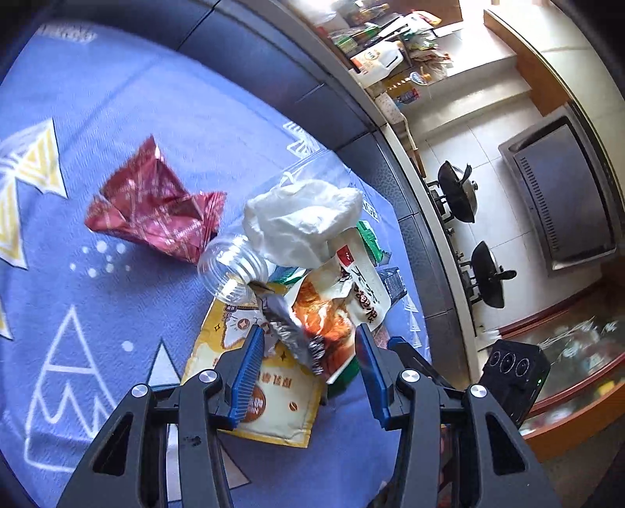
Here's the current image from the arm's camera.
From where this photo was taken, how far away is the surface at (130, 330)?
9.9 centimetres
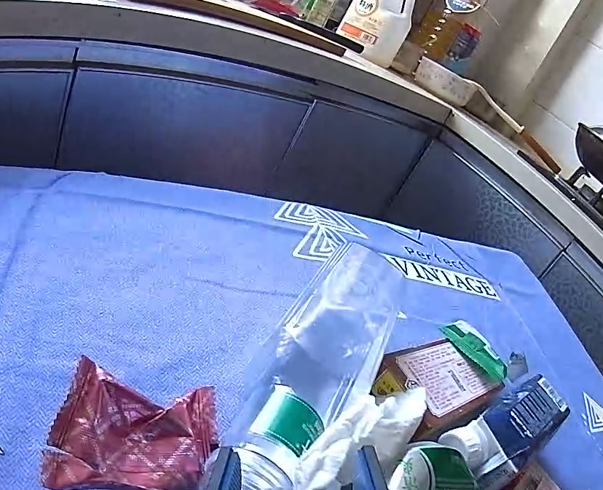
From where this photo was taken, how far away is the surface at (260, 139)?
69.9 centimetres
